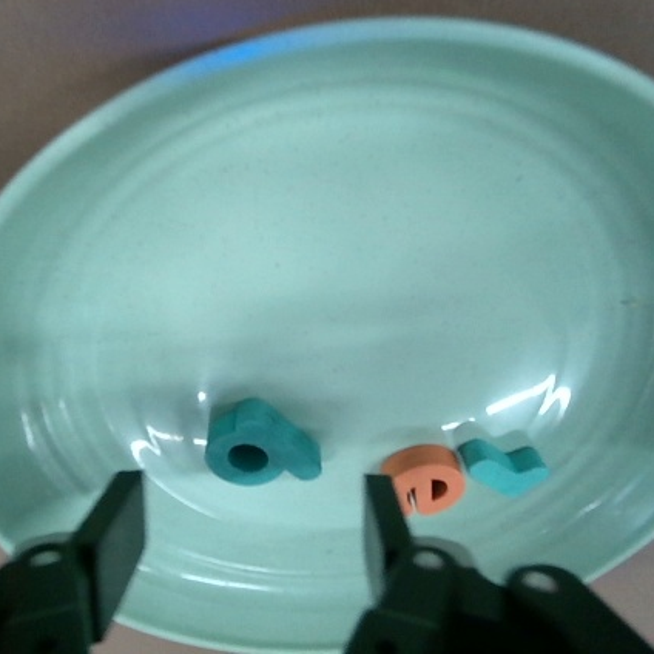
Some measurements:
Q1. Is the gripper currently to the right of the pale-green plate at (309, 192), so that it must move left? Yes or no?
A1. No.

